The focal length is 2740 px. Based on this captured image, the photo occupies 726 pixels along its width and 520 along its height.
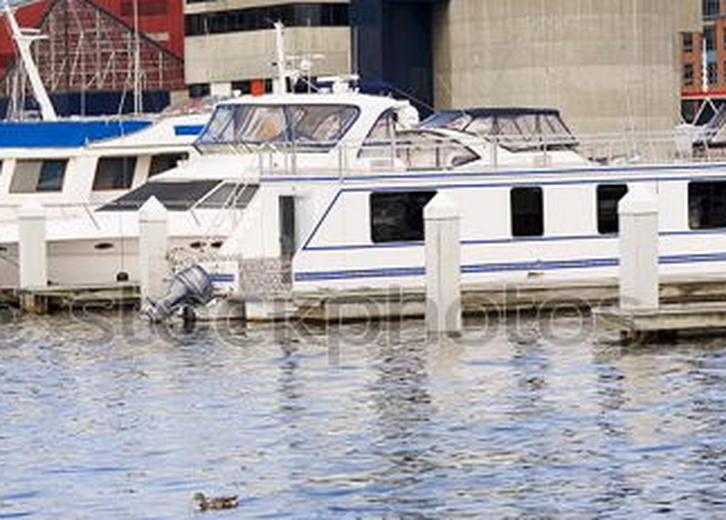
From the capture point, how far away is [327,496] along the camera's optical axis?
3102 cm

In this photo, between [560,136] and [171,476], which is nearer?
[171,476]

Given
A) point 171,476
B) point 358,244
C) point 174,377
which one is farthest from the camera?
point 358,244

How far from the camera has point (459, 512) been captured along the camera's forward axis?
29.5 m

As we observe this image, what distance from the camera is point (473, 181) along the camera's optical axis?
183ft

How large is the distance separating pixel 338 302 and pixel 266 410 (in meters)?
13.4

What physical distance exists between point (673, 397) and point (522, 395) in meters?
2.36

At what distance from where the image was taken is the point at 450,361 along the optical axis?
156 feet

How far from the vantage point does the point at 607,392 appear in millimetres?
41801

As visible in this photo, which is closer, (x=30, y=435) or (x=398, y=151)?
(x=30, y=435)

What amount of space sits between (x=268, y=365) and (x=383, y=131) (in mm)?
11306

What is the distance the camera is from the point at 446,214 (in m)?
50.0

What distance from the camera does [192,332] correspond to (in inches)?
2136

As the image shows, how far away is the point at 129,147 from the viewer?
67103 mm

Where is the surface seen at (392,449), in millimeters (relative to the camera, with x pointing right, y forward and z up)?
(379, 35468, -2448)

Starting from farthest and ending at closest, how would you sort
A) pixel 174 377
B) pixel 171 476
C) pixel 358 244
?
pixel 358 244, pixel 174 377, pixel 171 476

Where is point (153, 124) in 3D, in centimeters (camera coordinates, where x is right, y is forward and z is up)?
(-520, 6813, 336)

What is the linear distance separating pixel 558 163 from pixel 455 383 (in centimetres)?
1410

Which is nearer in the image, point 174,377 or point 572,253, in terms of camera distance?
point 174,377

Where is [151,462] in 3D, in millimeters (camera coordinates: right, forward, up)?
(-2676, 34589, -2562)

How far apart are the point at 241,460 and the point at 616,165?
77.9 feet

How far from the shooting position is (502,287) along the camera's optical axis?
54.9 meters

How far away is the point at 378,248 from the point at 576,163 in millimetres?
4832
